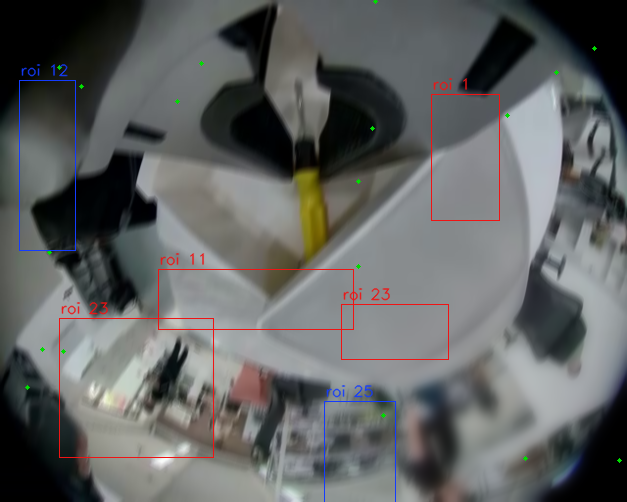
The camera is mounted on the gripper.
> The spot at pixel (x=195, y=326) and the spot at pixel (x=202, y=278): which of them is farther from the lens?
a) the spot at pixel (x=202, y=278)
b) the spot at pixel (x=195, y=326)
b
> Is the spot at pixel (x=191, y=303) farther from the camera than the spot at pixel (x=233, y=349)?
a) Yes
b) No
b
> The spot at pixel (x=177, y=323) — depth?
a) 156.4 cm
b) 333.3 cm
a
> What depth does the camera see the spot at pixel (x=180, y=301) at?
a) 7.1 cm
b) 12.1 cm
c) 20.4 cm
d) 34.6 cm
c
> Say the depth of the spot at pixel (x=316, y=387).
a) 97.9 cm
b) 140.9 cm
a
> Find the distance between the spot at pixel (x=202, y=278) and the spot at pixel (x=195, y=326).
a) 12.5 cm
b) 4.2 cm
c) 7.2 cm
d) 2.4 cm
a
